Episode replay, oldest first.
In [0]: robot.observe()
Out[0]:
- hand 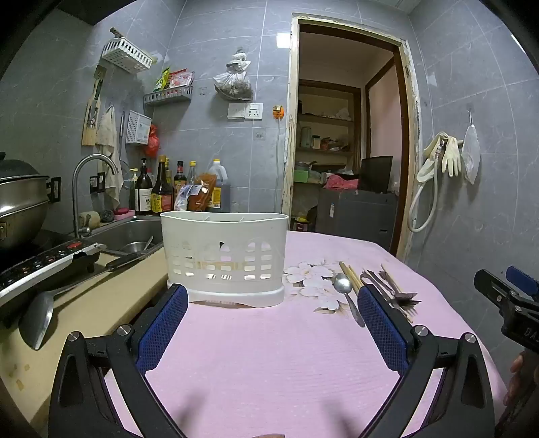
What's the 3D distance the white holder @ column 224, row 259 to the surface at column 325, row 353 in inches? 6.9
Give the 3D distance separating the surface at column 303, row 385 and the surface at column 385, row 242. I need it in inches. 58.7
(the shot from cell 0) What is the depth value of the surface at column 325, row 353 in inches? 7.7
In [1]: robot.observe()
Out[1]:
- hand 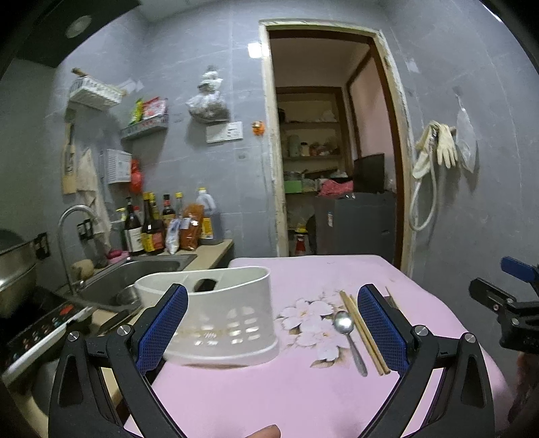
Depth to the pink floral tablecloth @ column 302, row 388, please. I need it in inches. 7.5
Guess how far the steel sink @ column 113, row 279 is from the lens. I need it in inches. 24.1
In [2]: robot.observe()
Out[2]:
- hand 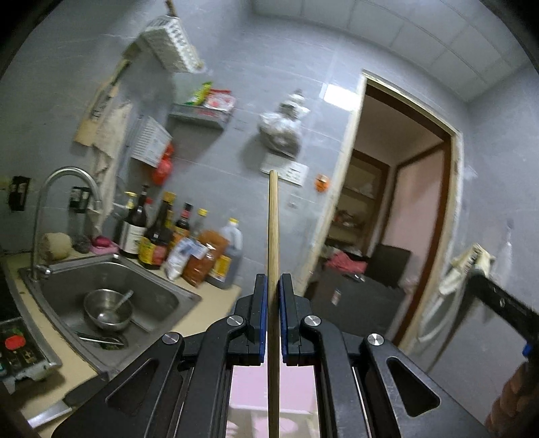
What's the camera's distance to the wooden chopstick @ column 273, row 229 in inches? 5.6
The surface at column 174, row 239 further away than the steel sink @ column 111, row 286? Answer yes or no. Yes
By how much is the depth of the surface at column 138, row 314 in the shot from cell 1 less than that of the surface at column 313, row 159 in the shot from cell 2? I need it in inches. 17.9
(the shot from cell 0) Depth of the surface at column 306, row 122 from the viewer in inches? 82.5
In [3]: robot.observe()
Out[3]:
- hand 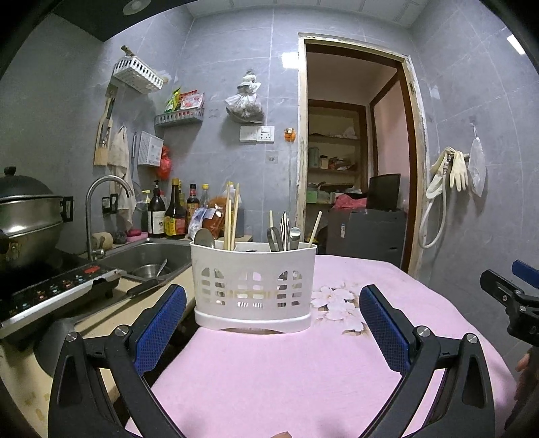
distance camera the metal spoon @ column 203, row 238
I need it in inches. 12.3
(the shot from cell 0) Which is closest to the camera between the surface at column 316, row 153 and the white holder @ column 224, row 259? white holder @ column 224, row 259
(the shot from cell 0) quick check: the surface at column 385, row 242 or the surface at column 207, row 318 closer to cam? surface at column 207, row 318
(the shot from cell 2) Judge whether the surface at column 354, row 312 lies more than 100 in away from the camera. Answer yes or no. No
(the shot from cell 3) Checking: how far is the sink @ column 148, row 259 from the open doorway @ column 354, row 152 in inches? 89.6
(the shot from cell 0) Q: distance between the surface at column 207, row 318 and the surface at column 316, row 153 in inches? 86.1
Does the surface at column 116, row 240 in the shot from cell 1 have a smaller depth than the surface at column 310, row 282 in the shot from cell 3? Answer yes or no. No
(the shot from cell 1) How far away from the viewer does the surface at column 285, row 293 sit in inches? 17.1
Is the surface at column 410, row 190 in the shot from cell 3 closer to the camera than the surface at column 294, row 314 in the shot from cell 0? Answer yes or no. No
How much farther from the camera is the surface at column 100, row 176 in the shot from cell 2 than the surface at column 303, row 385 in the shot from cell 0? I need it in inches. 11.4
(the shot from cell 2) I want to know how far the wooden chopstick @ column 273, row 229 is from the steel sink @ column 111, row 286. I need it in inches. 26.0
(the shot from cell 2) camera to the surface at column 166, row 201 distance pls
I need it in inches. 24.4
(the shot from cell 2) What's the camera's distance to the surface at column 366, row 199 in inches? 81.2
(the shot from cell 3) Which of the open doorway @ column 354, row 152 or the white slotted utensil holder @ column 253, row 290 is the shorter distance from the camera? white slotted utensil holder
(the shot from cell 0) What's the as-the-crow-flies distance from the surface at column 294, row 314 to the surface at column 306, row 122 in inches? 89.3
